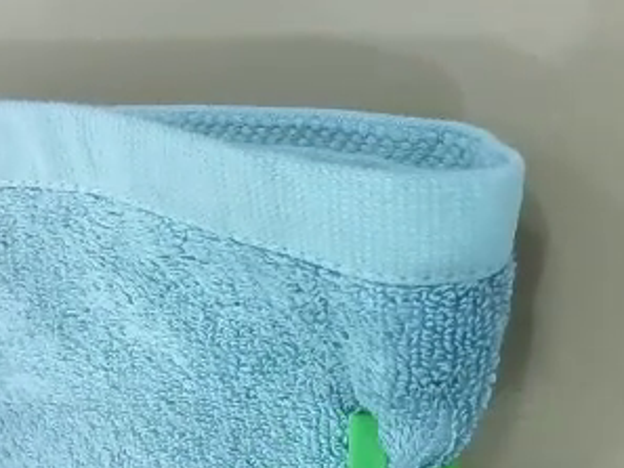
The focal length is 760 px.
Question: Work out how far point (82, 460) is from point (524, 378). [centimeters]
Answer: 10.3 cm

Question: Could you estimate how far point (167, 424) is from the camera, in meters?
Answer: 0.157 m

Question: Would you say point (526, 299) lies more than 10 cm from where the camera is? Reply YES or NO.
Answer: YES

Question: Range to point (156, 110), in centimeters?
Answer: 13.7 cm

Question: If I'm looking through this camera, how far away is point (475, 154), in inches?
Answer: 4.8 in

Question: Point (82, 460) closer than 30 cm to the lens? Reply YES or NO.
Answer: YES

